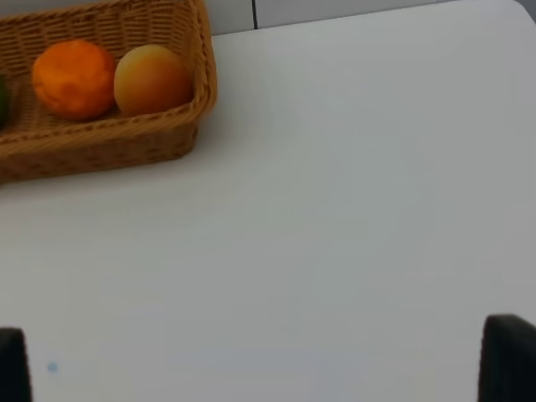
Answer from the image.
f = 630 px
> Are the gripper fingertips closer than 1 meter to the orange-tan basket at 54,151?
yes
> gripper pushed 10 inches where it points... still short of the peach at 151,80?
yes
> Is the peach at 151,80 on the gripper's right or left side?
I'd say left.
